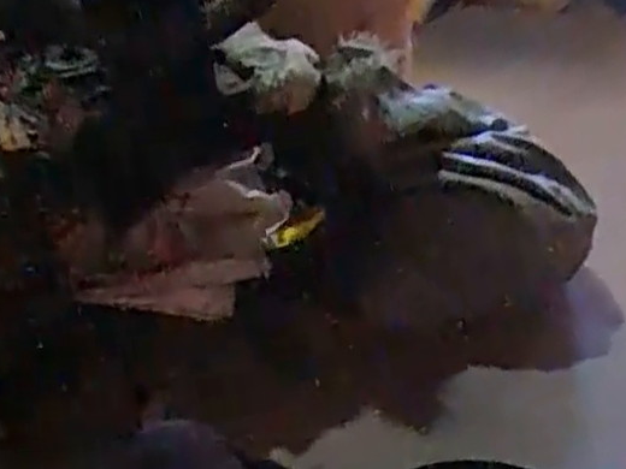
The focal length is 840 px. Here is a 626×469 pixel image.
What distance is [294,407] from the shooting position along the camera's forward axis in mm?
1253

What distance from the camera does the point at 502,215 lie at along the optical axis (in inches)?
47.68

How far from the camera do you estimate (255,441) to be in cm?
125.5

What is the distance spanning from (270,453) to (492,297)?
1.330 feet

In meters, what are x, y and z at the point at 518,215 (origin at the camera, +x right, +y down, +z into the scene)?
(0.297, -0.027, 1.218)

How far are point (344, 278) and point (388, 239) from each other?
0.275 feet

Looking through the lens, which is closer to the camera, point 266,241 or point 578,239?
point 266,241

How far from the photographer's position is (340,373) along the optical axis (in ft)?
4.090

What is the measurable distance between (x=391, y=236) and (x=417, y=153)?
0.128 meters

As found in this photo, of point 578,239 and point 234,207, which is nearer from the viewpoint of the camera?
point 234,207

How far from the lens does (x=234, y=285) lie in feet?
3.779

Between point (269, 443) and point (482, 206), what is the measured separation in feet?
1.546

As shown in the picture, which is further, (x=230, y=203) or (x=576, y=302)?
(x=576, y=302)

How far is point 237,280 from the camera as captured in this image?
1.141 metres

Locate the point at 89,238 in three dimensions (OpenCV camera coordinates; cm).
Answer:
(-27.3, 0.5, 103.1)

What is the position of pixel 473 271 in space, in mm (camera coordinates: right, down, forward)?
(235, 54, 1232)

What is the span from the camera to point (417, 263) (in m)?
1.220

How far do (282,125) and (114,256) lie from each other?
0.913 feet

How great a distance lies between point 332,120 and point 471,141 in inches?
8.59

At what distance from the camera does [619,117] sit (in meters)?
1.941

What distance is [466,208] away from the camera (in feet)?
3.940
